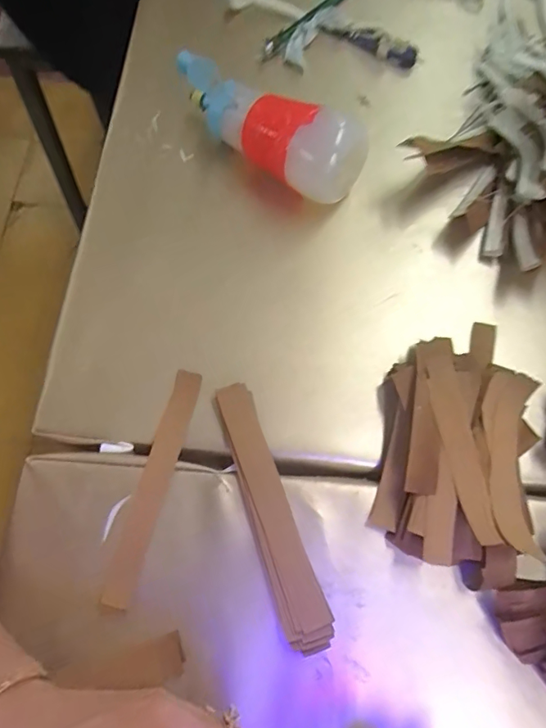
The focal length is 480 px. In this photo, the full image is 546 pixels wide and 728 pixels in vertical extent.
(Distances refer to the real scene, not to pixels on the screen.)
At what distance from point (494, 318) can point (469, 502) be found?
15.3 centimetres

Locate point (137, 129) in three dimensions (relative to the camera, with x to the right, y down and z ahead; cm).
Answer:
(-11.7, -20.2, 42.0)

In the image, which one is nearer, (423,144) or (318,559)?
(318,559)

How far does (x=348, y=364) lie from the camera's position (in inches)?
14.67

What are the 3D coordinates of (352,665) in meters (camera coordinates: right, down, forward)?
(0.050, 0.190, 0.305)

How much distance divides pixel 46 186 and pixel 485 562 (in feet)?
3.979

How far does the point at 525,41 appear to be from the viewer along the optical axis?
0.402m

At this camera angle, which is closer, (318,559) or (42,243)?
(318,559)

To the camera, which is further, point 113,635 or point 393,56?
point 393,56

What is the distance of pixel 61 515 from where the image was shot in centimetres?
33.0

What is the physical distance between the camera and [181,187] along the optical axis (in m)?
0.409

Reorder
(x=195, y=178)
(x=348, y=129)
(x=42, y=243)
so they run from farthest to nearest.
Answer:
(x=42, y=243)
(x=195, y=178)
(x=348, y=129)

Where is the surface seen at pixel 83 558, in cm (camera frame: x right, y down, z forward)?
(-12.7, 13.0, 32.4)

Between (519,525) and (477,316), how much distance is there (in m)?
0.157

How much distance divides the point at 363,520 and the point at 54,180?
1.143 meters

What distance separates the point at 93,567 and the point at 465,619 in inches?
9.70

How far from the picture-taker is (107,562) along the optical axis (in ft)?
1.062

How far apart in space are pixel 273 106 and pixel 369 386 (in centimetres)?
22.0

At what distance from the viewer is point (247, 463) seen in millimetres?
341

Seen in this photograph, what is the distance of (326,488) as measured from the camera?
1.113 feet

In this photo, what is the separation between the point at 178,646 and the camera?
0.306m

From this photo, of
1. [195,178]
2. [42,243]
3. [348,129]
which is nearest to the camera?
[348,129]

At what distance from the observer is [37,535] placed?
1.068 feet
